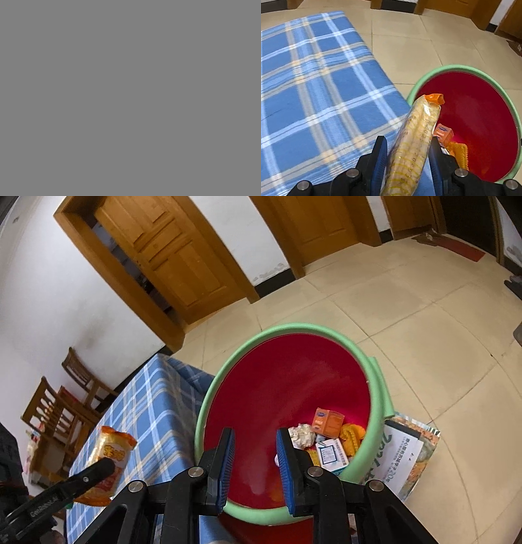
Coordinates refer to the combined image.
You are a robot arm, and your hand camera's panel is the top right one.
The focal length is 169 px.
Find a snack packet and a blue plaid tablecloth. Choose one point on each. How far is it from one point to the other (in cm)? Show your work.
Snack packet: at (411, 155), depth ~ 10.2 cm
Blue plaid tablecloth: at (274, 94), depth ~ 17.1 cm
Gap across the image ~ 18.5 cm
Depth gap = 17.1 - 10.2 = 6.9 cm
Distance = sqrt(gap across the image**2 + depth gap**2) = sqrt(18.5**2 + 6.9**2) = 19.7 cm
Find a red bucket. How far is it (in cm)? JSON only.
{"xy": [482, 114], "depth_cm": 38.9}
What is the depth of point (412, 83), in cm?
103.3
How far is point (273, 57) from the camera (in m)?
0.203
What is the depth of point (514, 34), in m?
2.040
